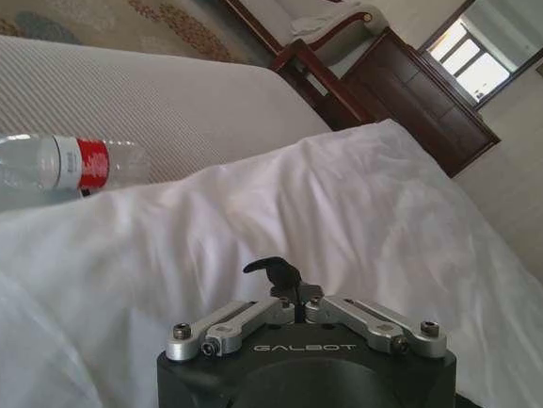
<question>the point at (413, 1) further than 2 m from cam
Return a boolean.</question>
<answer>True</answer>
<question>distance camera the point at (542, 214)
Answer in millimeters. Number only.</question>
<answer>3009</answer>
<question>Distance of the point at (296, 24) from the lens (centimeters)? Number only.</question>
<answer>292.2</answer>
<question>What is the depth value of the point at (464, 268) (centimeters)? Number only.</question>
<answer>73.1</answer>
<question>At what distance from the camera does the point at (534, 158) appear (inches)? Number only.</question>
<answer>115.7</answer>
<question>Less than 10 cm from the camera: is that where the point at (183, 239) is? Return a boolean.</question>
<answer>False</answer>
